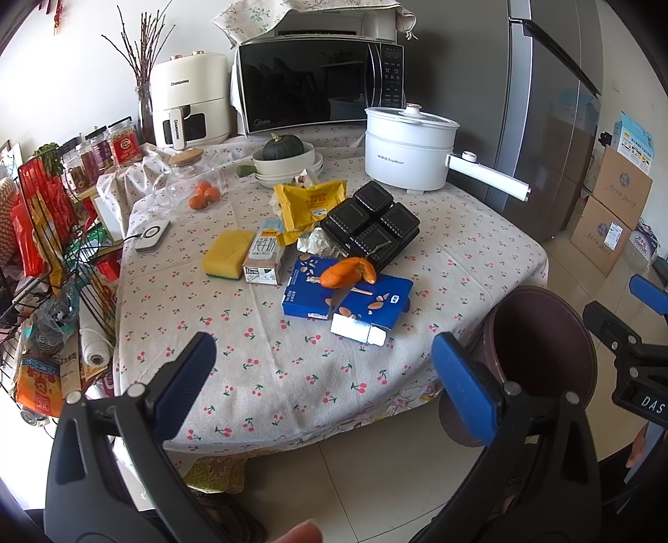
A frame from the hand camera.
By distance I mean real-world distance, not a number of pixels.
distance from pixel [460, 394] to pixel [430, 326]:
8.5 in
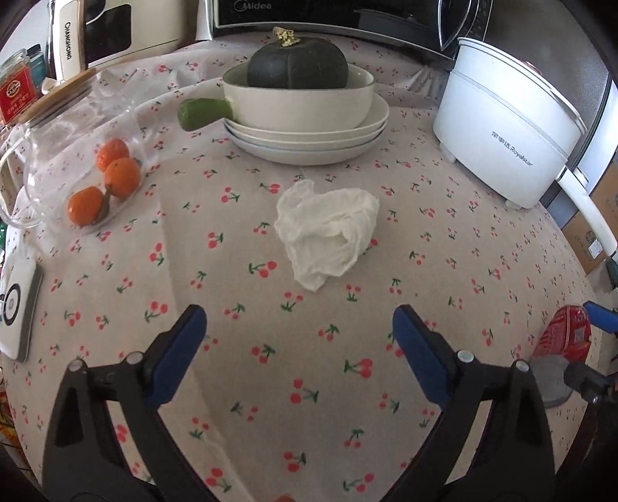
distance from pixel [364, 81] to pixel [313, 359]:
9.9 in
